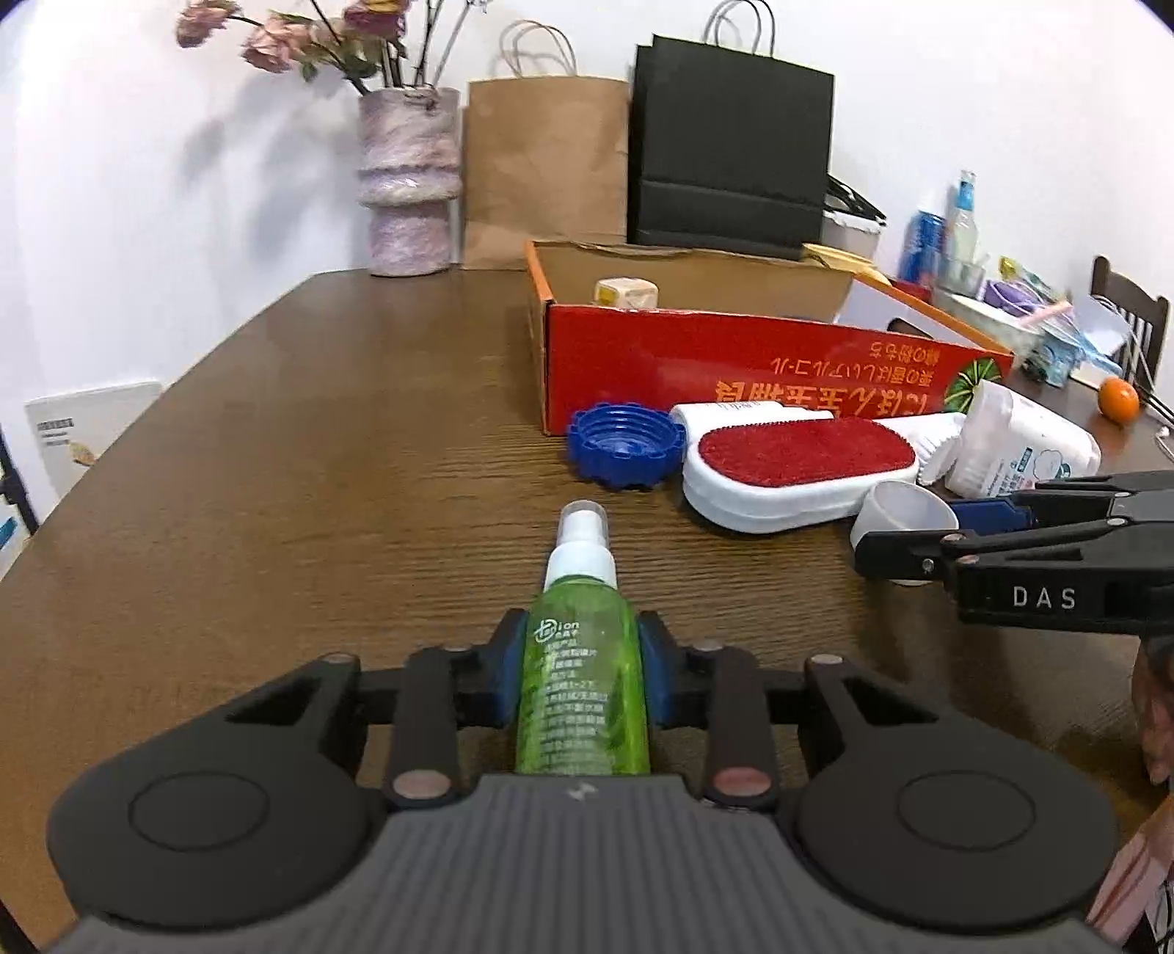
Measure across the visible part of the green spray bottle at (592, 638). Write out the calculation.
True size ~ 2.7 cm
Endpoints: (525, 638), (638, 638)
Size in the image = 638 - 525 = 113 px
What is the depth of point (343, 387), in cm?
33.3
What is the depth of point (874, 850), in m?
0.04
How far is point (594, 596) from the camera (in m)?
0.13
